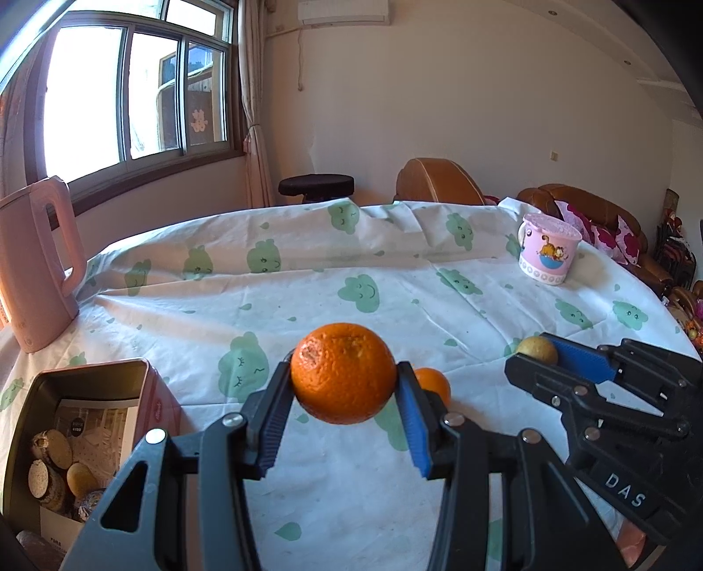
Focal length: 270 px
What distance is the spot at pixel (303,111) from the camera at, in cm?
I'd say 196.6 centimetres.

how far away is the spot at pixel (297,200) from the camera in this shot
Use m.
I'd estimate 2.168 metres.

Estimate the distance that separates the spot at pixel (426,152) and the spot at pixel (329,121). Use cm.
That's roughly 90.9 centimetres.

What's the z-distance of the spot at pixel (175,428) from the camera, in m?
Close to 0.143 metres.

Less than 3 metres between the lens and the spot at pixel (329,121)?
Yes

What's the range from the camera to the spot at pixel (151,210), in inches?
It's 43.3 inches away.

